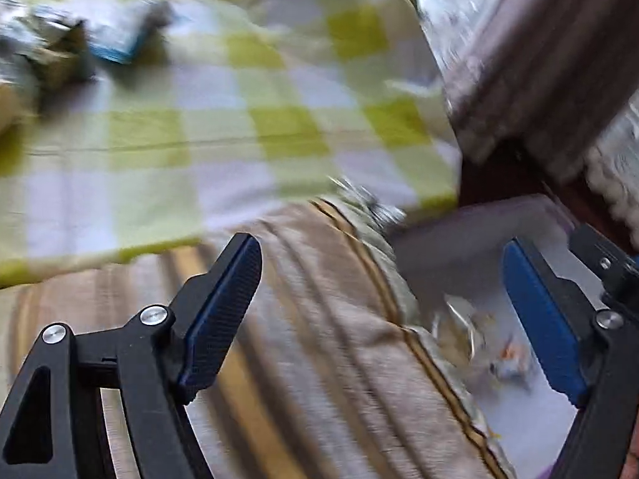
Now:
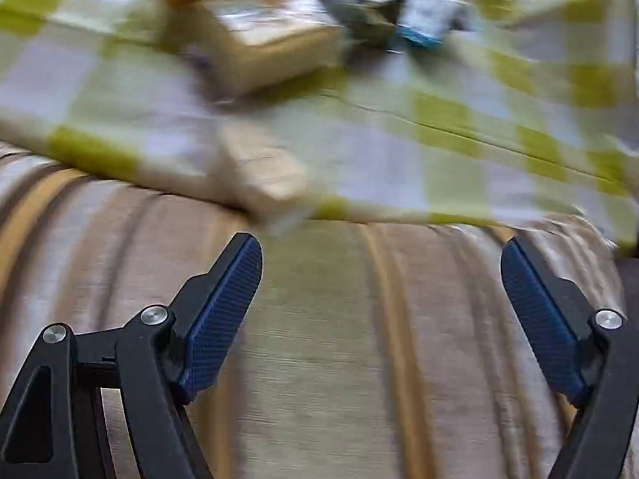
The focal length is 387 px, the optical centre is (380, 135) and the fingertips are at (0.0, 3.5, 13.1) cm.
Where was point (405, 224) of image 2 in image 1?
[80, 272]
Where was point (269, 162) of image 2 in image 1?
out of view
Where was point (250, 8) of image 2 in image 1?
out of view
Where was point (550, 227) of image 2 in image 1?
[255, 229]
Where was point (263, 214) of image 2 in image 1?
out of view
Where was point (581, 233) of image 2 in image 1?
[299, 224]
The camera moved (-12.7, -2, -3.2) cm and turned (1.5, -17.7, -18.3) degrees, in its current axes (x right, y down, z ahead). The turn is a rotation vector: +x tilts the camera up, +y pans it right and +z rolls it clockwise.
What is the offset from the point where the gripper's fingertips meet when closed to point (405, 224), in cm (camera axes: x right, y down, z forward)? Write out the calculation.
In image 1: (80, 272)
Lens distortion: too large to triangulate
Depth by eye ≈ 21.1 cm
Right of the camera ≈ 1.4 cm
Down from the camera ≈ 5.0 cm
Offset = (right, down, depth) - fingertips = (1.4, 5.0, 21.1) - (0.0, 3.5, 13.1) = (1.4, 1.5, 8.0) cm
Would the fingertips close on that exact spot? no
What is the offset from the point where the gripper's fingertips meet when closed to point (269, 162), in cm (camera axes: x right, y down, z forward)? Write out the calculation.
In image 1: out of view, so can't triangulate
Depth by eye ≈ 18.2 cm
Right of the camera ≈ -5.4 cm
Down from the camera ≈ 1.3 cm
Offset = (right, down, depth) - fingertips = (-5.4, 1.3, 18.2) - (0.0, 3.5, 13.1) = (-5.4, -2.2, 5.1) cm
Would the fingertips close on that exact spot? no
